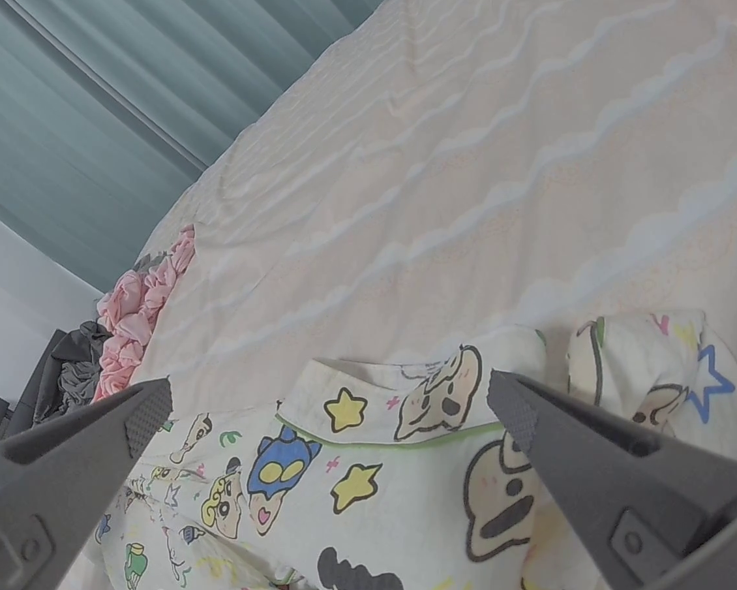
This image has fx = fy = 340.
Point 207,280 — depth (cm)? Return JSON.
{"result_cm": 45.9}

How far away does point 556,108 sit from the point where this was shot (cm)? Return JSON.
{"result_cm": 18.7}

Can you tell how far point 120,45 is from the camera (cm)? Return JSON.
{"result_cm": 93.2}

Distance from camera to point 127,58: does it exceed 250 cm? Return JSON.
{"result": false}

